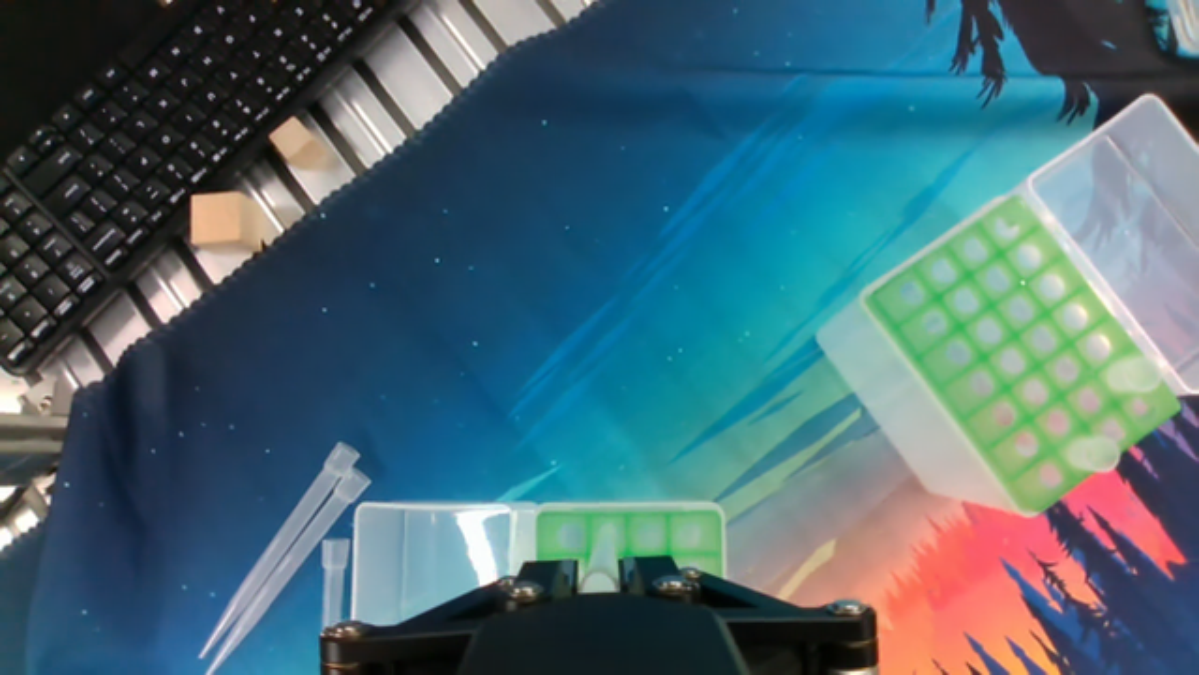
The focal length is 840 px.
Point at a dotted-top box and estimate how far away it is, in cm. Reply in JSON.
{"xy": [1038, 374], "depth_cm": 38.2}
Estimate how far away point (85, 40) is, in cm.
54.9
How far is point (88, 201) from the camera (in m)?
0.52
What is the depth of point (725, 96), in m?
0.54
